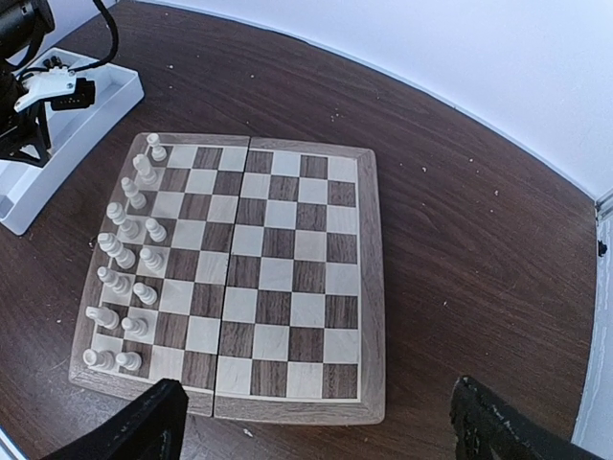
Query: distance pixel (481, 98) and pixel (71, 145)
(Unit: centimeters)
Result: Somewhere around 60.7 centimeters.
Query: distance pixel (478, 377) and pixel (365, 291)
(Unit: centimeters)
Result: Somewhere around 15.9 centimeters.
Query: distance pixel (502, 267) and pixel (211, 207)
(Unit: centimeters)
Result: Somewhere around 33.9 centimeters.
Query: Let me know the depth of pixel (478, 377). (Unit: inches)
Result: 11.2 inches from the camera.
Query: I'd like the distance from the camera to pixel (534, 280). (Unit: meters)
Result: 0.343 meters from the camera.
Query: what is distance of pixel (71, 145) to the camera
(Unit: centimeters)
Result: Looks like 32.0 centimeters.
